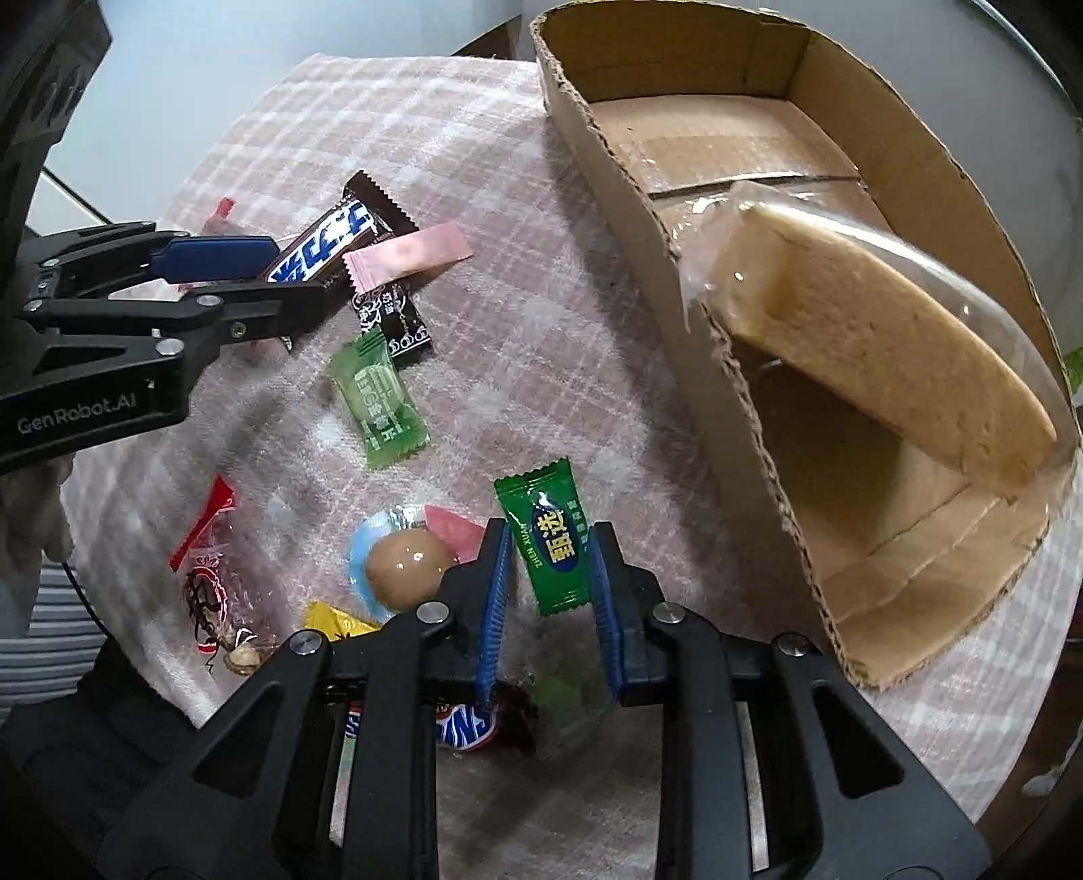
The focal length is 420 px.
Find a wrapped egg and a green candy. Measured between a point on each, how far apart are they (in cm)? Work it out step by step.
Wrapped egg: at (407, 559), depth ~ 11.9 cm
Green candy: at (552, 542), depth ~ 12.5 cm
Difference across the image ~ 4.5 cm
Depth difference = 12.5 - 11.9 = 0.6 cm
Total distance = sqrt(difference across the image**2 + depth difference**2) = sqrt(4.5**2 + 0.6**2) = 4.5 cm
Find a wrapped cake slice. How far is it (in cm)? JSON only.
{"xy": [874, 339], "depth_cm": 6.2}
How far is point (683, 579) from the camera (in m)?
0.123
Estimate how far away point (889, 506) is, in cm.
11.4
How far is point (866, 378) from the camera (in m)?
0.067
